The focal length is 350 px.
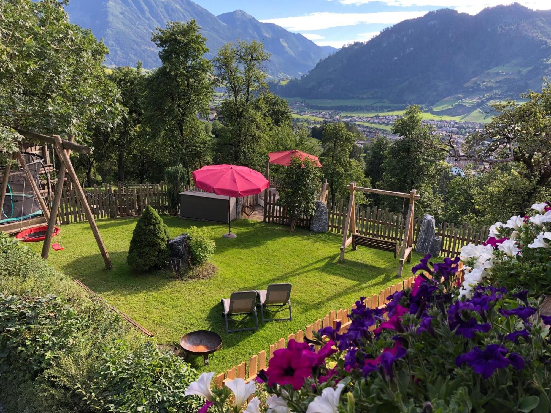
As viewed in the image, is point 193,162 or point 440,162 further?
point 193,162

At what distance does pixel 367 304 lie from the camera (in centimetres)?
616

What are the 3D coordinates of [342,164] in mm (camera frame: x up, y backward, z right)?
(3664, -30188, 5826)

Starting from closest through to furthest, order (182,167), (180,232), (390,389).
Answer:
(390,389) < (180,232) < (182,167)

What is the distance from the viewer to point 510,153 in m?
12.4

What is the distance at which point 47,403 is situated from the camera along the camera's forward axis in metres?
3.43

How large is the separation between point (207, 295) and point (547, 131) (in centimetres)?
1229

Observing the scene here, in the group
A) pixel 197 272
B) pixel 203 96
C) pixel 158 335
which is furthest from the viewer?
pixel 203 96

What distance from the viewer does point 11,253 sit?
19.9 feet

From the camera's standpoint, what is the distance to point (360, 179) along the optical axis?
31.7 metres

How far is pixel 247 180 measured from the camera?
11125 mm

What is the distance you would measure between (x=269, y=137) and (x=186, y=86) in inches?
246

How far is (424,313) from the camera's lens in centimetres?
155

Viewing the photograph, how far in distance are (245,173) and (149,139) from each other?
45.9 ft

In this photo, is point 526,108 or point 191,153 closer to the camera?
point 526,108

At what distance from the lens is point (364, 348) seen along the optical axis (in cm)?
154

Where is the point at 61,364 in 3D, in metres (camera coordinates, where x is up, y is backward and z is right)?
(-1.65, -3.60, -2.22)

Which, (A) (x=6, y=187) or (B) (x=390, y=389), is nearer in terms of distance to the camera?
(B) (x=390, y=389)

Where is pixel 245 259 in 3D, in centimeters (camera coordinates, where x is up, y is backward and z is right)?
(-156, -1027, -89)

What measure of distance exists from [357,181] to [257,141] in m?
13.8

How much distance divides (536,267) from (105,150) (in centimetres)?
3084

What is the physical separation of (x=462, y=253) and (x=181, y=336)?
5482 millimetres

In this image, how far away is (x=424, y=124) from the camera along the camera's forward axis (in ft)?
81.0
